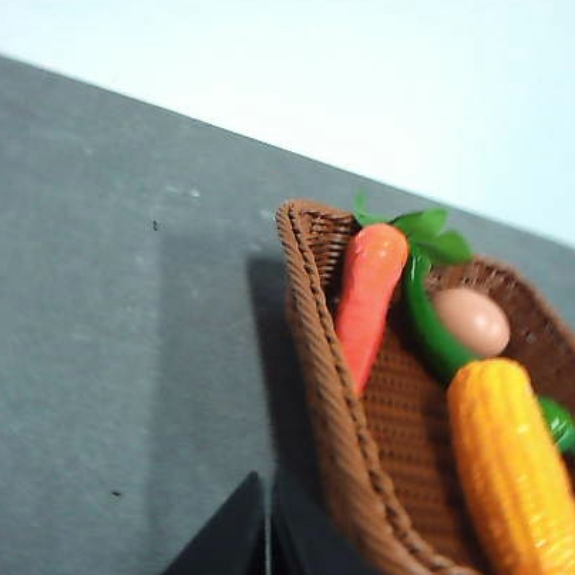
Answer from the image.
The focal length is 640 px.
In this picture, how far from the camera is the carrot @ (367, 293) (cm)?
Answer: The carrot @ (367, 293) sits 38.4 cm from the camera.
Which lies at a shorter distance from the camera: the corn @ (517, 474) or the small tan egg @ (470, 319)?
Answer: Of the two, the corn @ (517, 474) and the small tan egg @ (470, 319), the one nearest the camera is the corn.
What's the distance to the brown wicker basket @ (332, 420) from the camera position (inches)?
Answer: The brown wicker basket @ (332, 420) is at a depth of 10.0 in.
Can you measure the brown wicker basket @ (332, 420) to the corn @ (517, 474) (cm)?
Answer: The segment joining the brown wicker basket @ (332, 420) and the corn @ (517, 474) has a length of 9.4 cm.
